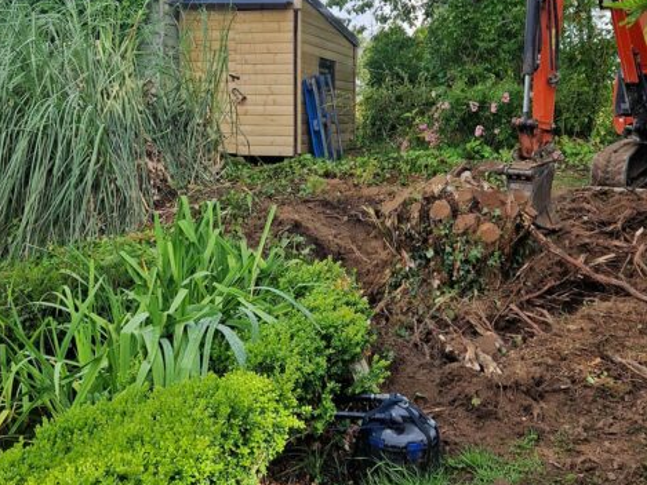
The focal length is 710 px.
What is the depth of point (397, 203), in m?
5.461
